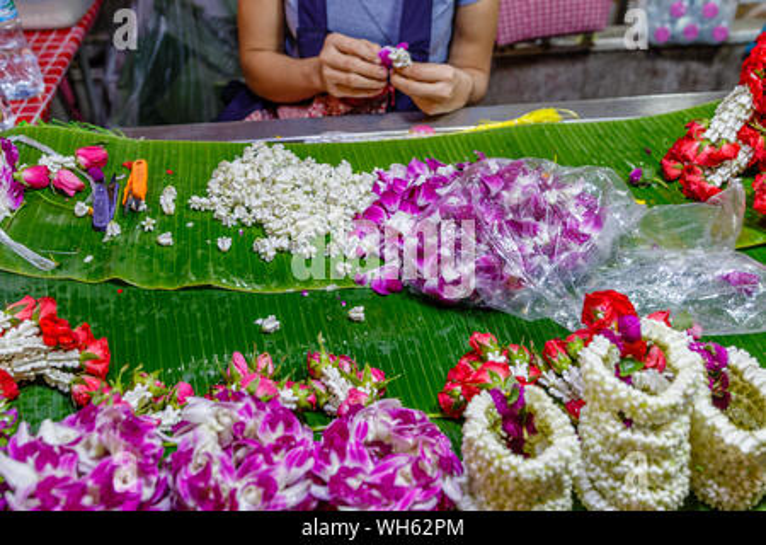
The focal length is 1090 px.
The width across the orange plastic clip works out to 2.7 cm.
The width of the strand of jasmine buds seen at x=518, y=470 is 11.2 cm.
